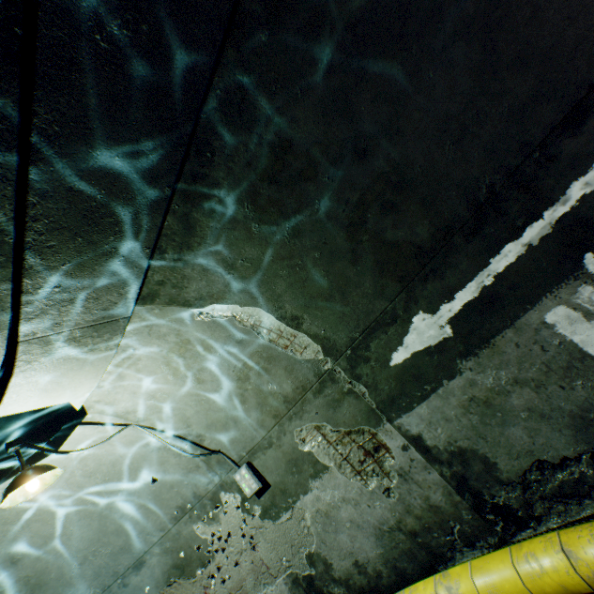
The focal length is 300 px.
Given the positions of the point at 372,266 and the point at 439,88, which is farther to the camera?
the point at 372,266

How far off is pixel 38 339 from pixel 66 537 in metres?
3.70

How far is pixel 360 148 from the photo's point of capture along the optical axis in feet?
8.33

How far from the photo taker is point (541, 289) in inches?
101

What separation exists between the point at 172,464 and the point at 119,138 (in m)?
4.57

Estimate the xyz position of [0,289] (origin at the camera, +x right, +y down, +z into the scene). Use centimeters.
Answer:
(-189, -5, 191)

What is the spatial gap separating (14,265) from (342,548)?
4.86 m

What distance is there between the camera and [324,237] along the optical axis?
3.01 m

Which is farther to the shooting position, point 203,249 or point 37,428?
point 37,428

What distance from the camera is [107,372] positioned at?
3.36m

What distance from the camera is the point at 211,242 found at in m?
2.80

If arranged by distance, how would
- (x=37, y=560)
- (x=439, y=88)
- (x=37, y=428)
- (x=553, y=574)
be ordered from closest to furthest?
1. (x=439, y=88)
2. (x=553, y=574)
3. (x=37, y=428)
4. (x=37, y=560)

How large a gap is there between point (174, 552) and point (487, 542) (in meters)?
4.28

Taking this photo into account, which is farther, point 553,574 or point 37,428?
point 37,428

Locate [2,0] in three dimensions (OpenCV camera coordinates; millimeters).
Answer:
(-1126, -1133, 1148)

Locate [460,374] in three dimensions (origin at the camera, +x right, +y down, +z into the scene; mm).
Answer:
(1663, 793, 3057)

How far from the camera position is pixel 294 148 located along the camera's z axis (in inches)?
96.3

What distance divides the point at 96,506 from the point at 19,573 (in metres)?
1.00

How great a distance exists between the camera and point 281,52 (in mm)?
1976

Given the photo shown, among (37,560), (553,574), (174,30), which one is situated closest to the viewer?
(174,30)

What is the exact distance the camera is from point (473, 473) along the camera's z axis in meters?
3.18

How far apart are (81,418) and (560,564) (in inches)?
196

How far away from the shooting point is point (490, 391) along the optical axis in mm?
2940
